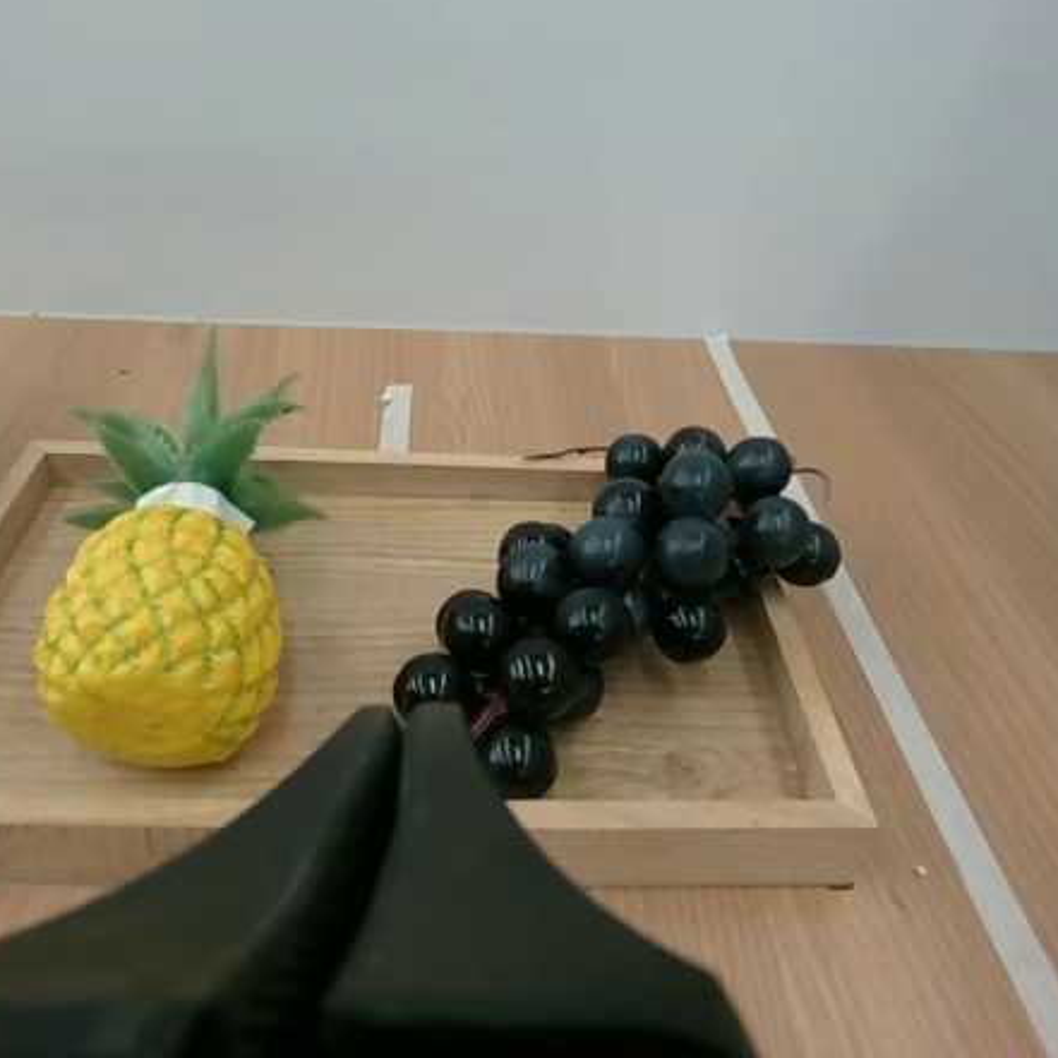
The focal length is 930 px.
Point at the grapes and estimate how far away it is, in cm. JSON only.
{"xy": [617, 567], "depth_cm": 25.3}
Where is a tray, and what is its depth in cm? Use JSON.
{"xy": [197, 814], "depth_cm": 21.9}
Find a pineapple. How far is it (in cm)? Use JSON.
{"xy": [166, 629], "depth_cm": 21.4}
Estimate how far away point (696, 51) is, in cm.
41.1
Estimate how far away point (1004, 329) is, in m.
0.50
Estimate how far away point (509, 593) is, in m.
0.25
